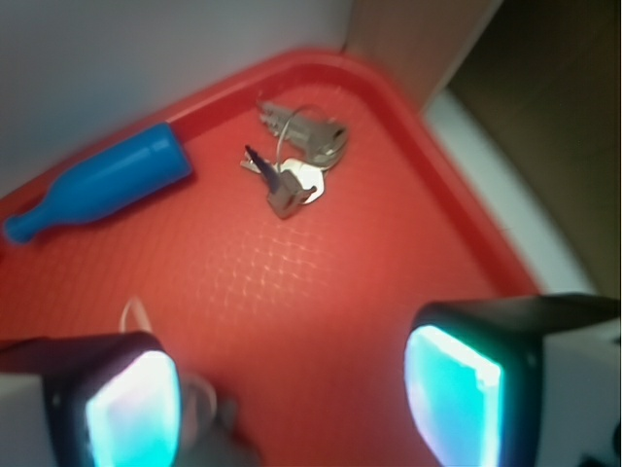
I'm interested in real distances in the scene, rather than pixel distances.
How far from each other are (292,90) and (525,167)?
0.516ft

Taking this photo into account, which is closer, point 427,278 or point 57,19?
point 57,19

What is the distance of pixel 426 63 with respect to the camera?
0.163 metres

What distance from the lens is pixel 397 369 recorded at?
0.568ft

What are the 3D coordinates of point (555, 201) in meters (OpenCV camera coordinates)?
(0.160, -0.022, 0.186)

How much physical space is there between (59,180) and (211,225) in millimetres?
86

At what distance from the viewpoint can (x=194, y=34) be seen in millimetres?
159

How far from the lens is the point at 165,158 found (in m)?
0.170

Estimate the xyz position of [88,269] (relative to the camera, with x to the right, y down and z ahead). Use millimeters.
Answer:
(-121, 18, 183)

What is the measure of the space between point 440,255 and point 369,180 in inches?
2.41

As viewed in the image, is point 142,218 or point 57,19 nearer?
point 57,19

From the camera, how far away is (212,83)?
0.632 feet

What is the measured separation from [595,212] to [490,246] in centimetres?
6.3

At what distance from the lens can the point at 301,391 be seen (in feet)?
0.558

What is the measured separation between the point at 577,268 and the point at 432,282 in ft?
0.337

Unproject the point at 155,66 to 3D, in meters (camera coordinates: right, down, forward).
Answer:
(-0.074, -0.091, 0.164)

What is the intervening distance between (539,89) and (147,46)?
0.673 ft

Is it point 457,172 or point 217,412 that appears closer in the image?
point 217,412

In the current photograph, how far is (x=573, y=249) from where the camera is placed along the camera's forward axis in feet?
0.620

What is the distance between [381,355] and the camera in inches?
6.87

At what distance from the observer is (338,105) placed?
20.7 cm
